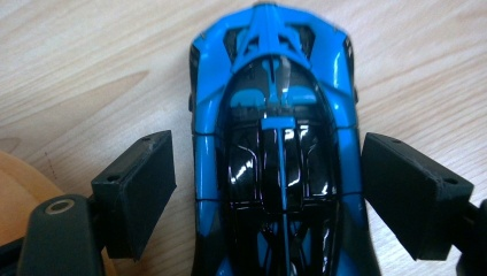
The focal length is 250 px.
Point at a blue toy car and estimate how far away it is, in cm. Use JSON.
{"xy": [283, 227], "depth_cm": 7.8}
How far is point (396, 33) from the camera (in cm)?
12.4
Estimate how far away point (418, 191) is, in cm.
6.6
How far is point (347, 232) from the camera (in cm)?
7.8
